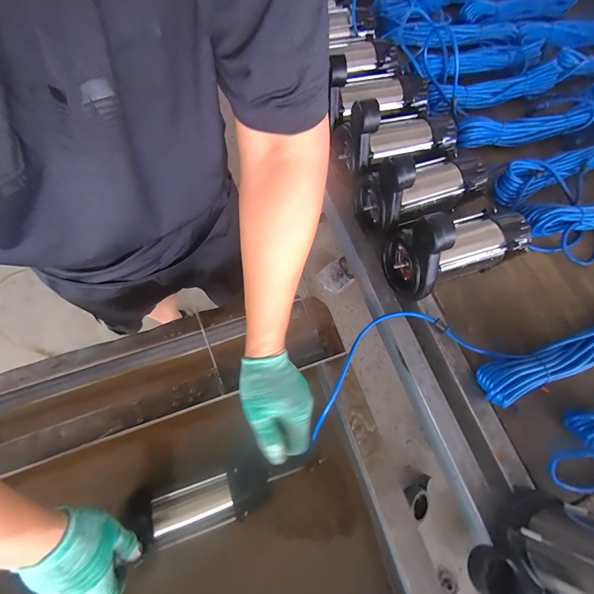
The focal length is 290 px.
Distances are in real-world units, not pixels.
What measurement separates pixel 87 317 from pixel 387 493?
149.4 centimetres

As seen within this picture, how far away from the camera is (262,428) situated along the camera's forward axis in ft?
1.126

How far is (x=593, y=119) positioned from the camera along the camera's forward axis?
65.6 centimetres

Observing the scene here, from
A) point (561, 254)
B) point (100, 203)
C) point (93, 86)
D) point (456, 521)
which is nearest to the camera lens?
point (93, 86)

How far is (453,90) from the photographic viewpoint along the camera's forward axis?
2.061 ft

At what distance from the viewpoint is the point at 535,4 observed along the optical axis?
2.744 feet

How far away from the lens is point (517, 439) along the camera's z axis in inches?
17.99

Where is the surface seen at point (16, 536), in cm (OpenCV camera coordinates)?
(-27.7, 23.7, 29.1)

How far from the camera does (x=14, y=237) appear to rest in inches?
10.24

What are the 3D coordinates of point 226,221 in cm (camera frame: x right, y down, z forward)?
(-13.0, -13.9, 54.1)

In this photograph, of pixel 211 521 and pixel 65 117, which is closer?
pixel 65 117

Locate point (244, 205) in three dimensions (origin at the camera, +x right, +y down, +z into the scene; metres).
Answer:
(-0.059, -0.101, 0.327)

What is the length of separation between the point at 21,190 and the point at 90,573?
42.7 cm

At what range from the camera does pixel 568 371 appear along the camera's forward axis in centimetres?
45.3

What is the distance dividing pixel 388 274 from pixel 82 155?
1.531 ft

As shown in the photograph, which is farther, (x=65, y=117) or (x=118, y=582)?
(x=118, y=582)

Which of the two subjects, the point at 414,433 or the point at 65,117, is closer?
the point at 65,117

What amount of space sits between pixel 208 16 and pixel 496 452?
1.965ft

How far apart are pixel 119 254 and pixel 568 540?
609 mm

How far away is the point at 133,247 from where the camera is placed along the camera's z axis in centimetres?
34.8

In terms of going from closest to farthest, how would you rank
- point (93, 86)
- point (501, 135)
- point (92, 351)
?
point (93, 86), point (92, 351), point (501, 135)

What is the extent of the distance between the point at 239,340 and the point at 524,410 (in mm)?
568

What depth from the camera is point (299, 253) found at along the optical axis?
32.0cm
